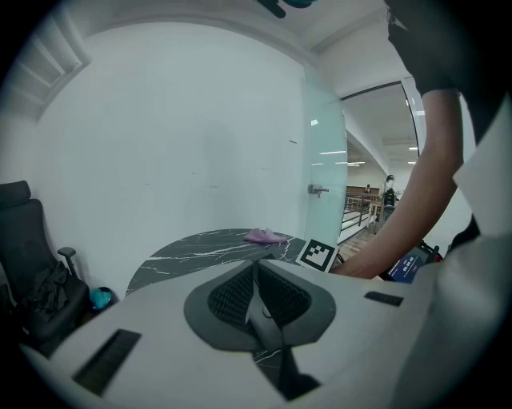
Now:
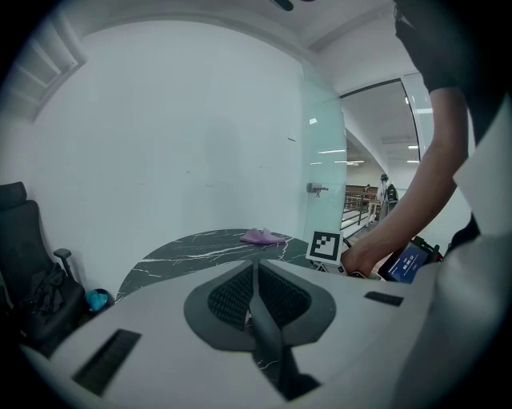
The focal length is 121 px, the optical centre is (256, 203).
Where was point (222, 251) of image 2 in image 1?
[226, 249]
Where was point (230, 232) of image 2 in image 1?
[234, 232]
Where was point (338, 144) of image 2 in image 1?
[339, 145]
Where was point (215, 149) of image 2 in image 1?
[219, 151]
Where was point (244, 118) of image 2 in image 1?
[247, 121]
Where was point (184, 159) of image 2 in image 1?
[189, 161]
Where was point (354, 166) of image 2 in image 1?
[355, 167]
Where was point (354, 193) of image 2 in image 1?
[355, 194]
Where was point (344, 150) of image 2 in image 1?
[345, 151]
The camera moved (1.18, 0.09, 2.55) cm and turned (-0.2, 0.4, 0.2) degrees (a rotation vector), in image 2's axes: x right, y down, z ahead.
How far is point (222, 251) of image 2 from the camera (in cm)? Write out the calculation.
Match in image 1: (226, 249)
Lens distortion: small
With the camera's turn undone = (226, 249) rotated by (0.2, -0.4, -0.2) degrees = (225, 249)
Shift in x = 225 - 222 = 3 px, too small to triangulate
Depth by eye ≈ 50.2 cm
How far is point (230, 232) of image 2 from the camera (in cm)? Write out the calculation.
Match in image 1: (234, 232)
Lens distortion: small
With the camera's turn undone = (234, 232) rotated by (0.2, -0.4, -0.2) degrees = (233, 232)
Shift in x = 233 - 230 = 3 px, too small to triangulate
Depth by eye ≈ 71.0 cm
